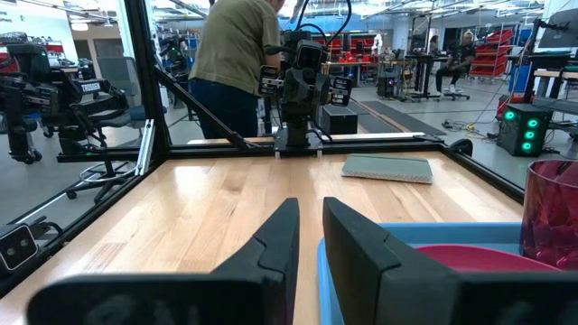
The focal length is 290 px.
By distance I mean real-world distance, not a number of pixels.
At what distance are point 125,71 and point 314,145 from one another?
3.128 meters

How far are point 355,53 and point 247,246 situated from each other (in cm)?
571.2

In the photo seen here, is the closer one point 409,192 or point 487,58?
point 409,192

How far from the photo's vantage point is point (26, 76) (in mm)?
640

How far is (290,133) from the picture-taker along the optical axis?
74.8 cm

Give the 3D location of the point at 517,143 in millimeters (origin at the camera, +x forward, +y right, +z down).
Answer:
(3202, 2543, -194)

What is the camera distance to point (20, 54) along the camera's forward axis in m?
0.632

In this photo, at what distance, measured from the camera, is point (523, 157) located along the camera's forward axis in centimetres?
313.1

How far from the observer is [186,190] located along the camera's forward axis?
0.581m

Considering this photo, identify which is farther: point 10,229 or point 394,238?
point 10,229

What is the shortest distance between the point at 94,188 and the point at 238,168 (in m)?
2.461

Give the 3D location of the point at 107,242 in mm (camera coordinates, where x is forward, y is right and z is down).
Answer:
(416, -261, 117)

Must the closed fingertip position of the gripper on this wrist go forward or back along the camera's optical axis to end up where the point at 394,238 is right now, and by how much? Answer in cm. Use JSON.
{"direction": "back", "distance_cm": 3.6}

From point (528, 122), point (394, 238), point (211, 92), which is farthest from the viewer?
point (528, 122)

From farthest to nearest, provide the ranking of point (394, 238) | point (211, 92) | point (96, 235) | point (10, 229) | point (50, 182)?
point (50, 182)
point (211, 92)
point (96, 235)
point (10, 229)
point (394, 238)

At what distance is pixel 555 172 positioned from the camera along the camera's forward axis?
332mm

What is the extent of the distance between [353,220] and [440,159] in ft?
2.293

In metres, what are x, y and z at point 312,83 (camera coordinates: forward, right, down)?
(0.583, 0.048, -0.156)

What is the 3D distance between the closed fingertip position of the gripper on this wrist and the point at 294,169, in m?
0.555

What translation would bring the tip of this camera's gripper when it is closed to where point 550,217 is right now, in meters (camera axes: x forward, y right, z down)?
(0.200, 0.271, 0.041)

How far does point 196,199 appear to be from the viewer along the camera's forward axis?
21.08 inches

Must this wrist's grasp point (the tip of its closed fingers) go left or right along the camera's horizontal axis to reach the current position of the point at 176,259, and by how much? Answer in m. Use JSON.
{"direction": "left", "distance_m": 0.154}

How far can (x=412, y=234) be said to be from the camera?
38.1 cm

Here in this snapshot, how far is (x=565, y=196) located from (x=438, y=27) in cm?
597.0

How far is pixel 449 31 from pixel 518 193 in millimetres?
5801

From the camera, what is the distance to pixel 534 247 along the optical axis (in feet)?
1.090

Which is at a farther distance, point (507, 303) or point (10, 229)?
point (10, 229)
